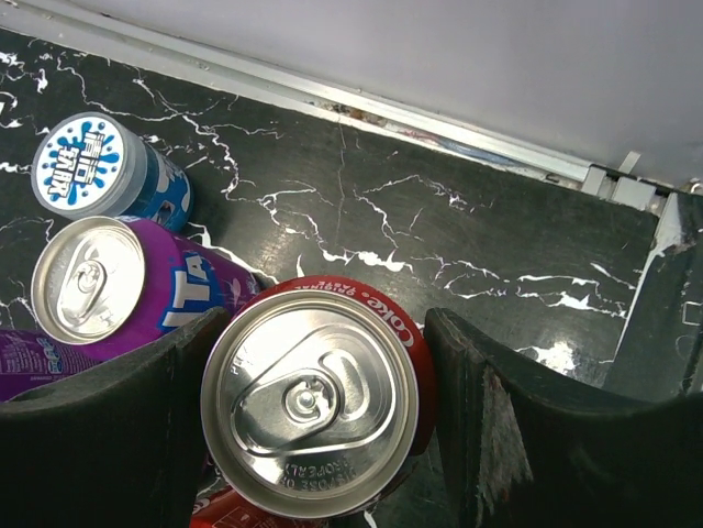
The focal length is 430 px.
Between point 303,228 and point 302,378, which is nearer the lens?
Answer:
Point 302,378.
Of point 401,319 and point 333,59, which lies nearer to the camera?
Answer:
Point 401,319.
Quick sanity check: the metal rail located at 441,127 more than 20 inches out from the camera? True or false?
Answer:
False.
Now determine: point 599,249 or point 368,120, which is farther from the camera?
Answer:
Point 368,120.
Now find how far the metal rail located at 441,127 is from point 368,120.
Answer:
Approx. 2.1 inches.
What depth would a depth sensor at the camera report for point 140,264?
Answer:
Approx. 6.9 inches.
